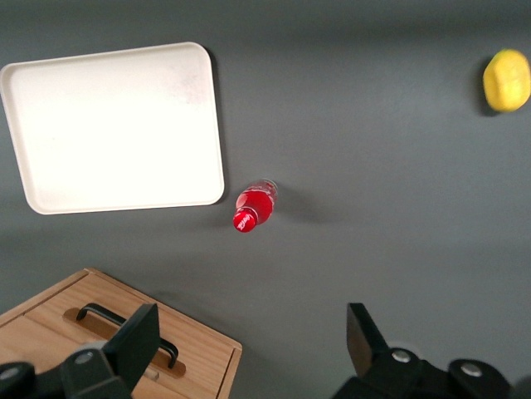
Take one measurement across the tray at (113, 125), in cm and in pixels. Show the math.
Physical size ≈ 26.5 cm
Opposite edges: (103, 53), (121, 209)
Size in pixels = sqrt((121 - 103)^2 + (209 - 53)^2) = 157 px
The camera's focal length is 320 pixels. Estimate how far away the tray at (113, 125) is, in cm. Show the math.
Distance from the camera = focal length * physical size / size in pixels = 320 * 26.5 / 157 = 54.0 cm
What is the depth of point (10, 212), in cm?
59.4
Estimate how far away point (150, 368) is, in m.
0.454
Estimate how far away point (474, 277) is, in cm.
55.1
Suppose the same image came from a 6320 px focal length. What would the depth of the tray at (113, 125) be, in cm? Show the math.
Distance from the camera = focal length * physical size / size in pixels = 6320 * 26.5 / 157 = 1066.8 cm
